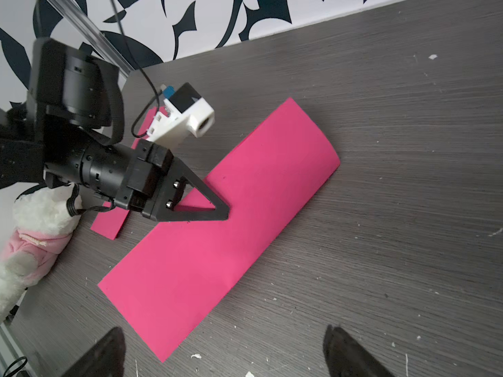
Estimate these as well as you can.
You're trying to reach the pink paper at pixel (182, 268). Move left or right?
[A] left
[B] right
A
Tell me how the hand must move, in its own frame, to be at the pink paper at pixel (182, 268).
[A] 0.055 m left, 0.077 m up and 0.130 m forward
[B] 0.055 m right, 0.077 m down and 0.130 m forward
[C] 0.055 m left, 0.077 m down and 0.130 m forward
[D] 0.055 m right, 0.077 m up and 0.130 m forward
C
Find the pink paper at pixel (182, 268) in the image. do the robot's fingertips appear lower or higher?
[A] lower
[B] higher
A
